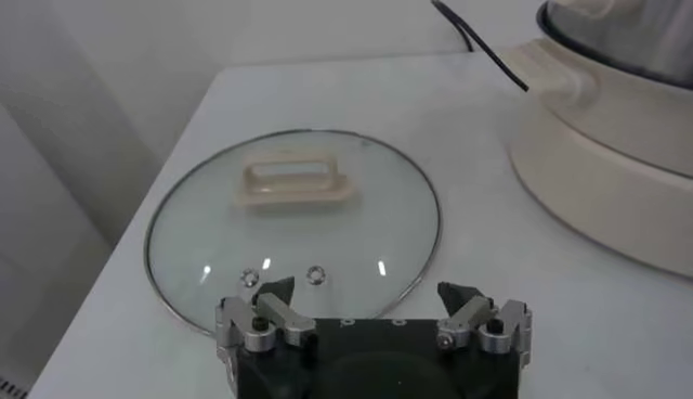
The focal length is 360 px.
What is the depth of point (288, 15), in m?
0.565
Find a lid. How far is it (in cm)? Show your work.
Location: (309, 204)
Edges: (147, 241), (439, 213)
Apparent span = √((439 − 147)² + (241 − 213)²) = 293 px
Real span ≈ 26.7 cm
Distance = focal length × real span ÷ apparent span = 360 × 26.7 ÷ 293 = 32.8 cm
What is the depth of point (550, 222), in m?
0.320
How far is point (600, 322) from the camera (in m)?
0.251
